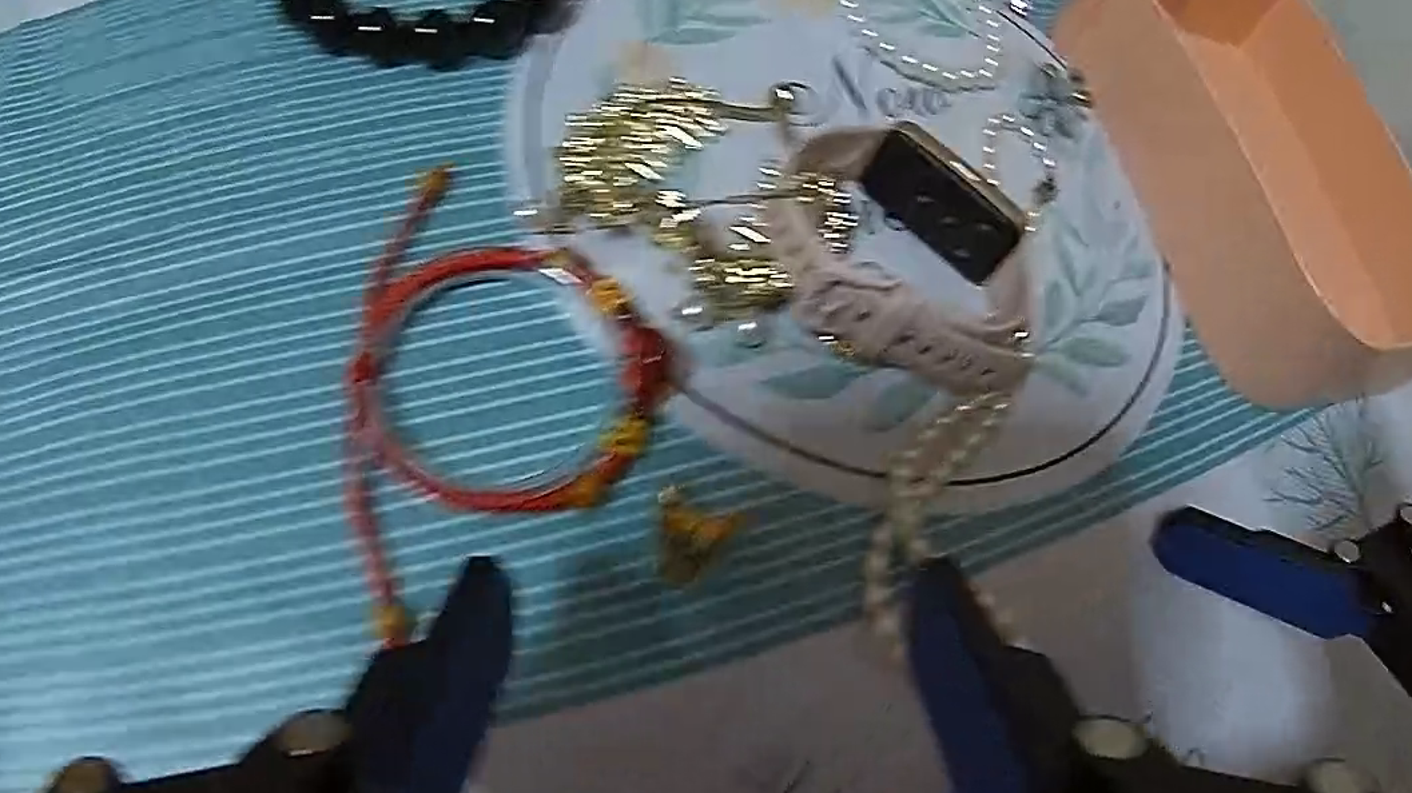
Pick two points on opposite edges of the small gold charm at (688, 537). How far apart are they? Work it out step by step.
True span: about 1.6 cm
Opposite edges: (669, 581), (702, 508)
Apparent span = sqrt((702 - 669)^2 + (581 - 508)^2) = 80 px
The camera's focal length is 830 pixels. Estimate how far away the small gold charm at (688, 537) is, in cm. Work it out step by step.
Distance = focal length * true span / apparent span = 830 * 1.6 / 80 = 16.6 cm
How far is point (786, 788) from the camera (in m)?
0.146
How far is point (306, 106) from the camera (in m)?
0.193
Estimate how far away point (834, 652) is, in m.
0.160
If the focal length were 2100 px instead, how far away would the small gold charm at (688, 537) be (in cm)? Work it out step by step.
Distance = focal length * true span / apparent span = 2100 * 1.6 / 80 = 42.0 cm
